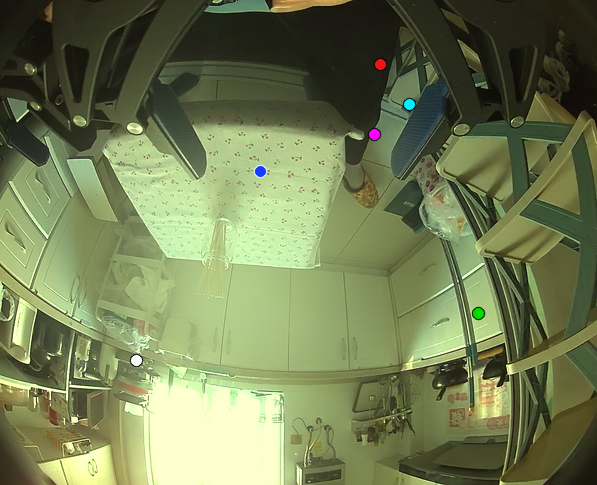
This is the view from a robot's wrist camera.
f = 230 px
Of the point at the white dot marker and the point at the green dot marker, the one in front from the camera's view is the point at the green dot marker.
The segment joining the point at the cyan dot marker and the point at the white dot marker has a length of 180 cm.
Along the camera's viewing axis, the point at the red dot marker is 27 cm out.
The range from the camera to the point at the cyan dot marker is 67 cm.
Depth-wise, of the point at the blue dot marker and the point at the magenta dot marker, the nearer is the point at the blue dot marker.
